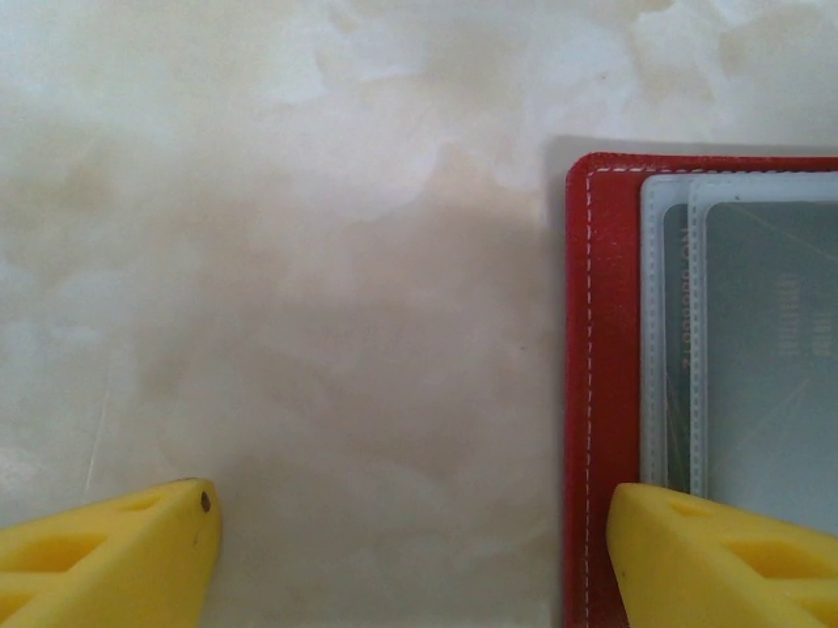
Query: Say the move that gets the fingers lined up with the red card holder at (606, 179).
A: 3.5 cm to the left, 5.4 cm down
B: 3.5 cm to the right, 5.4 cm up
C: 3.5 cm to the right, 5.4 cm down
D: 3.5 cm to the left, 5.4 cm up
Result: B
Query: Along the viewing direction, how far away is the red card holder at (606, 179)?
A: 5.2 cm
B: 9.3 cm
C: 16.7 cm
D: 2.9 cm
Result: B
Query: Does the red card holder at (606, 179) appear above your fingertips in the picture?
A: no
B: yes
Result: B
